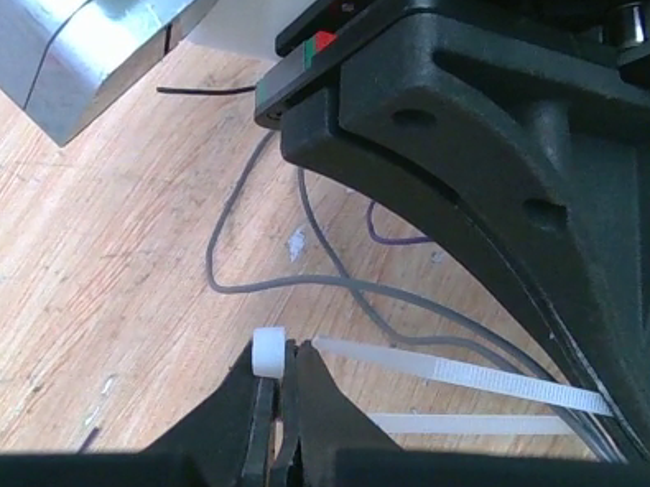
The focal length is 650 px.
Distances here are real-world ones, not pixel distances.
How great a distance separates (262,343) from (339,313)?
0.417 feet

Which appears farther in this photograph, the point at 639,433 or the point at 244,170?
the point at 244,170

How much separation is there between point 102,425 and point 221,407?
19.8 cm

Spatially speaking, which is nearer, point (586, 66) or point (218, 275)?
point (586, 66)

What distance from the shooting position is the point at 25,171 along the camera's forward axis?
38.0cm

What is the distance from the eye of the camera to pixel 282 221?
0.29m

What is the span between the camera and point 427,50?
10.2cm

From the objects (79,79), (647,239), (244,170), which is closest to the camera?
(79,79)

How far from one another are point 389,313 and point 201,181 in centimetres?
12.7

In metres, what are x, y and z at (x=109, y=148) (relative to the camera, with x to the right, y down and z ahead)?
(-0.123, -0.054, 0.363)

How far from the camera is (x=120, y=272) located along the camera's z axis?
1.023 ft

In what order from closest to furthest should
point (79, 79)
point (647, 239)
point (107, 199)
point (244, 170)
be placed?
point (79, 79) < point (647, 239) < point (244, 170) < point (107, 199)

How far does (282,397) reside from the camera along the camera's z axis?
10.4 centimetres

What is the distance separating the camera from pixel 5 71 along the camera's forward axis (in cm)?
10.4

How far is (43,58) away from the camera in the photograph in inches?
3.68

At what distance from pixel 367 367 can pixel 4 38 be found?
17.9 centimetres

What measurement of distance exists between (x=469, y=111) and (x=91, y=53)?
2.32 inches

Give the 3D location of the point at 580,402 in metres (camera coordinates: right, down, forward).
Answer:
(0.054, 0.034, 0.138)

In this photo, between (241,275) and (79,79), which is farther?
(241,275)

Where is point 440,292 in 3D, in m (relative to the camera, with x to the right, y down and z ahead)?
(0.044, 0.019, 0.249)

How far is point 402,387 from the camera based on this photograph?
235mm

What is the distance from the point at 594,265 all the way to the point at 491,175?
0.03 metres

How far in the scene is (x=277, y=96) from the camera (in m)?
0.14
